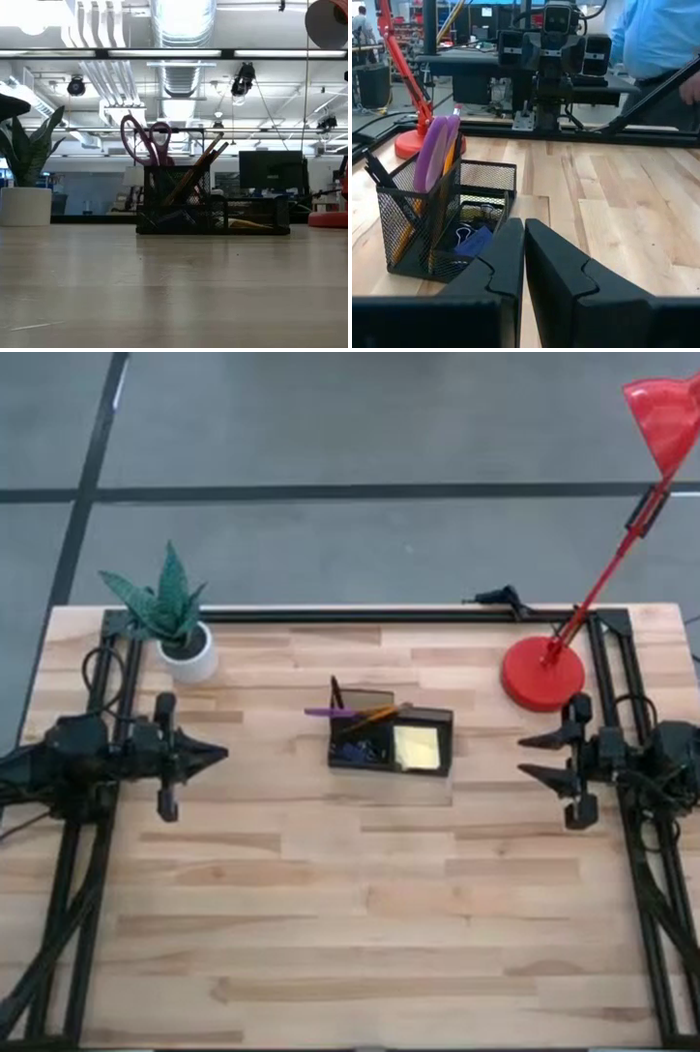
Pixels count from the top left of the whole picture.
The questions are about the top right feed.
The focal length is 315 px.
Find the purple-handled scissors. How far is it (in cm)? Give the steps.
Position in the image: (437, 154)
Edge pixels: (418, 191), (449, 115)
Size in the image = sqrt((449 - 418)^2 + (191 - 115)^2) = 82 px
Real size: about 6.9 cm
Distance = focal length * real size / size in the image = 315 * 6.9 / 82 = 26.5 cm
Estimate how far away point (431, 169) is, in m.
0.260
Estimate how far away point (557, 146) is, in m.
0.674
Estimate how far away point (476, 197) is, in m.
0.412
